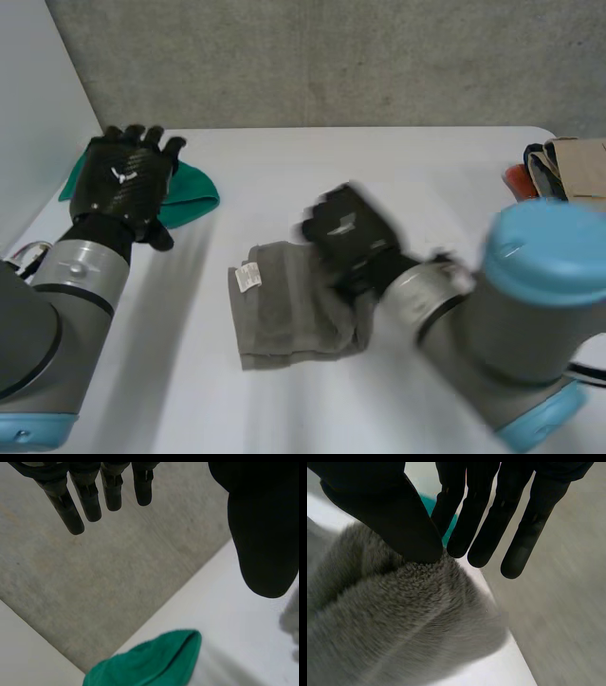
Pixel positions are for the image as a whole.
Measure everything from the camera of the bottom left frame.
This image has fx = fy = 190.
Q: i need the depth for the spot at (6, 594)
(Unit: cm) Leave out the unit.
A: 63.0
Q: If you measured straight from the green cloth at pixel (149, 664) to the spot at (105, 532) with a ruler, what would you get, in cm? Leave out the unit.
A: 47.2
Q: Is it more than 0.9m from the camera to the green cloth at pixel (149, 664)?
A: no
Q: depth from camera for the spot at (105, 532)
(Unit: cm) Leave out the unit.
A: 67.8
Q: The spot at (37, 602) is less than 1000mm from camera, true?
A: yes
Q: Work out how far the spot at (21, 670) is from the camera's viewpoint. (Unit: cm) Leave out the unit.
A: 48.2
